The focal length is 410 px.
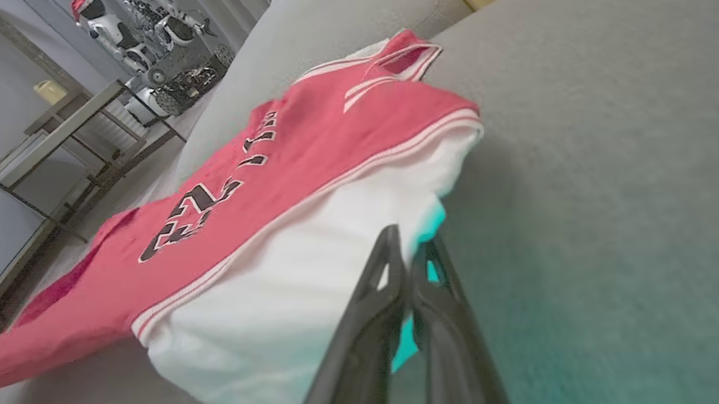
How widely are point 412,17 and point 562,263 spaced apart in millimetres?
514

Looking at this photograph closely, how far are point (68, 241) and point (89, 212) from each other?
0.212m

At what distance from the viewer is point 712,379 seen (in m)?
0.094

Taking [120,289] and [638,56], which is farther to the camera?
[120,289]

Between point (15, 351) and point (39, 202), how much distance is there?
106.63 inches

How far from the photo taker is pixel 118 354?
0.909 feet

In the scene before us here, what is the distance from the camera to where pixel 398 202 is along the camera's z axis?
0.458 ft

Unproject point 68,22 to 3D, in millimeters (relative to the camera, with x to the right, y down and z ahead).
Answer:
(-2401, -1486, 3588)

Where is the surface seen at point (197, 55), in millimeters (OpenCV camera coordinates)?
(-1235, -1127, 3280)

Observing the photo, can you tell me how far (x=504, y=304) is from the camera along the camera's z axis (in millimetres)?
141

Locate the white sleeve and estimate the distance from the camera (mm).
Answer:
(305, 304), 131 mm

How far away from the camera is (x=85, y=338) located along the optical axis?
205mm

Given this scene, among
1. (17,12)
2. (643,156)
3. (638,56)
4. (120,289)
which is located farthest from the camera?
(17,12)

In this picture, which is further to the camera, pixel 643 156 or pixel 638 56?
pixel 638 56

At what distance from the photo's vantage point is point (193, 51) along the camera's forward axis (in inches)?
128.86

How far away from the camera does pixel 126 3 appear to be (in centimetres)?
324.8

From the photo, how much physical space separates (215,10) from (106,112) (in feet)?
4.042

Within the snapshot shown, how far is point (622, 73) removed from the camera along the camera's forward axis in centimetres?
18.0
